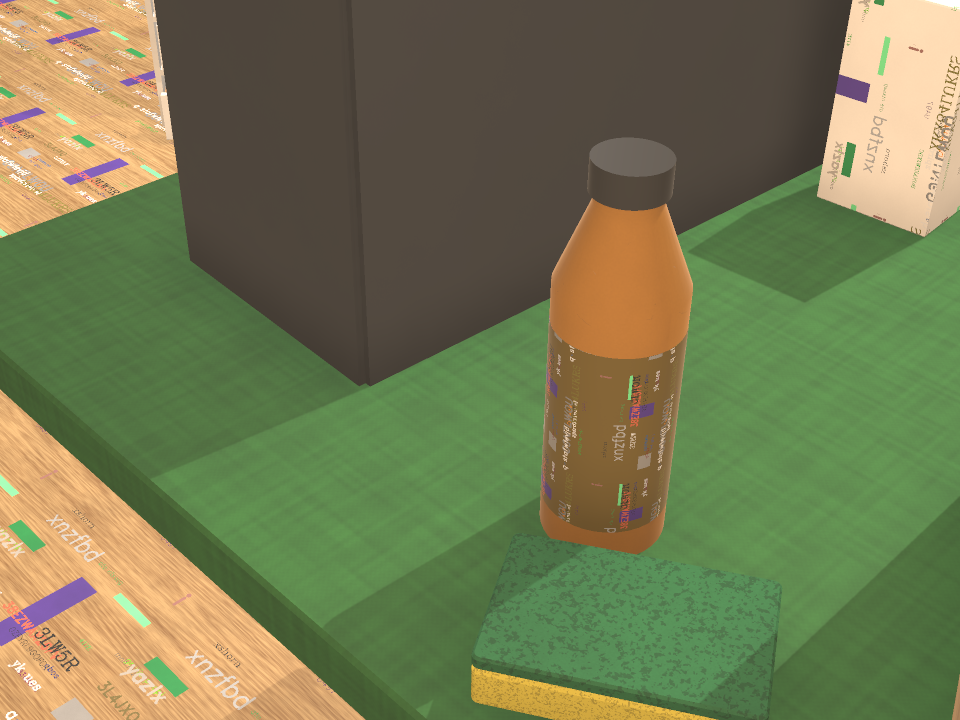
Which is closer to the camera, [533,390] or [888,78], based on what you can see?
[533,390]

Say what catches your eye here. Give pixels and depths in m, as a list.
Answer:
- bottle (616,355): 0.466 m

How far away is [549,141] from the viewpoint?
0.63 metres

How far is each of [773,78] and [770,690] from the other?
405 millimetres

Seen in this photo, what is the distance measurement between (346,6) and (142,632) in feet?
3.67

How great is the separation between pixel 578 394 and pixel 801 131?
0.37 m

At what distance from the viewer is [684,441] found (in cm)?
58.7

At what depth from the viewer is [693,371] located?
0.63 metres

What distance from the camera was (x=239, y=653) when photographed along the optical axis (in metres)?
1.46

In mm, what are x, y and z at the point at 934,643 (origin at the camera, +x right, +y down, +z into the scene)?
(172, 107, 490)

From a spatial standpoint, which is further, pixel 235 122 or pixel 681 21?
pixel 681 21

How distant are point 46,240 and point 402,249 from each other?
0.25 m

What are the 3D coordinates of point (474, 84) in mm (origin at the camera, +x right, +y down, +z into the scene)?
(-2, -122, 575)

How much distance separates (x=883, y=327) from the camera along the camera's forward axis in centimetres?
66.4

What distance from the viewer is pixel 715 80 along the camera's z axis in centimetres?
69.6

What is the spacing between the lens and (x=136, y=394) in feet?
2.01

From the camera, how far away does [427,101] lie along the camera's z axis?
22.06 inches
